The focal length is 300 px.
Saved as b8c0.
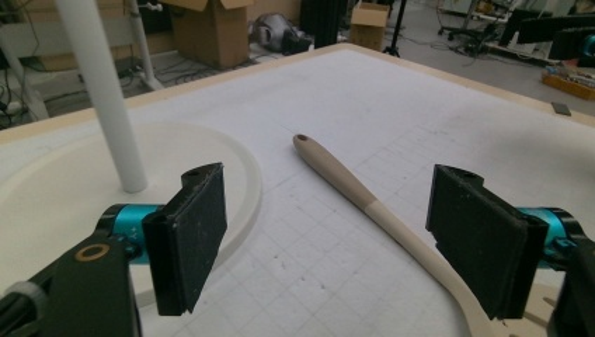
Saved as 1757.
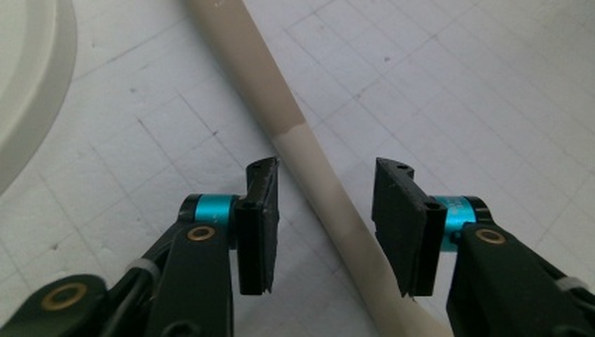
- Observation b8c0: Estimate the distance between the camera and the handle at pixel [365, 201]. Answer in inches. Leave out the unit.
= 9.9
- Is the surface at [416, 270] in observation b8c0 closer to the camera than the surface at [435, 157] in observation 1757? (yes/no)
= no
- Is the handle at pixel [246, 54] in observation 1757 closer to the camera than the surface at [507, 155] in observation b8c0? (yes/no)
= yes
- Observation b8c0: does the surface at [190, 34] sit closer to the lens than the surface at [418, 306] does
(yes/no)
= no
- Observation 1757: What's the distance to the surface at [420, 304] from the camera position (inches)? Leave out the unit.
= 4.0
